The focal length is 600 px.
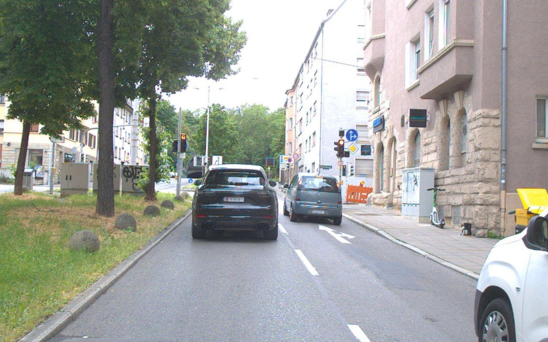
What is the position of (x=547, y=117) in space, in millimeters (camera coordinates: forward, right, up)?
(16866, 7629, 1417)

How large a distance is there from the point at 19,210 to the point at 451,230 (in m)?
11.9

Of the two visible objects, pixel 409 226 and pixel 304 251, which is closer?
pixel 304 251

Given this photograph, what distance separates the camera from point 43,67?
14.7 m

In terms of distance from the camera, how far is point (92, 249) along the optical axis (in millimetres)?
9199

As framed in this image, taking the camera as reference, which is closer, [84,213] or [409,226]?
[84,213]

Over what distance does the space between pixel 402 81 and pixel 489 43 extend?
8.65 m

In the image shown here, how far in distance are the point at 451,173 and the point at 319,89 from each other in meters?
34.4

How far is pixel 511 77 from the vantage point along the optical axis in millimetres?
16761

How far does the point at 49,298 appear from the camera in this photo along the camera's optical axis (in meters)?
6.40

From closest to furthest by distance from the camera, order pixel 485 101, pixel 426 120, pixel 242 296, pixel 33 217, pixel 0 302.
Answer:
pixel 0 302 < pixel 242 296 < pixel 33 217 < pixel 485 101 < pixel 426 120

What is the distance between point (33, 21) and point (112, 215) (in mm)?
4804

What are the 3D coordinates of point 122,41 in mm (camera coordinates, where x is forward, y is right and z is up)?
(16796, -4290, 3518)

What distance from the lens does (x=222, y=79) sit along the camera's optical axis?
21.4 meters

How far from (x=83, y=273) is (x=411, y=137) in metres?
18.3

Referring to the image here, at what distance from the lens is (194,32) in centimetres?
1464

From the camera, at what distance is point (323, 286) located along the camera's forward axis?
8.16m

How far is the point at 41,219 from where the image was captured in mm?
12735

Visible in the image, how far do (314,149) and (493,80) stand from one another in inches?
1486

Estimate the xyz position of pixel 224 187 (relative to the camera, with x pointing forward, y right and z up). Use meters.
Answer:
(12.92, -1.07, -0.34)

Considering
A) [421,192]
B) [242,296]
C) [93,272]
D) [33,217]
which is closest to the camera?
[242,296]

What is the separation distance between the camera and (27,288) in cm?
656

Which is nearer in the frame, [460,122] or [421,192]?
[460,122]
